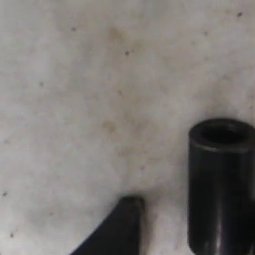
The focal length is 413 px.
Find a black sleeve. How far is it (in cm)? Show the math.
Pixel: (222, 190)
Edges: (189, 188), (253, 192)
Span in pixels = sqrt((253 - 189)^2 + (192 - 188)^2) = 64 px
Physical span: about 1.6 cm
Depth = focal length * physical span / span in pixels = 413 * 1.6 / 64 = 10.3 cm
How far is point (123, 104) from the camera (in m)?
0.10
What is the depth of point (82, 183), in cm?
11.1
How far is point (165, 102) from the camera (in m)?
0.10
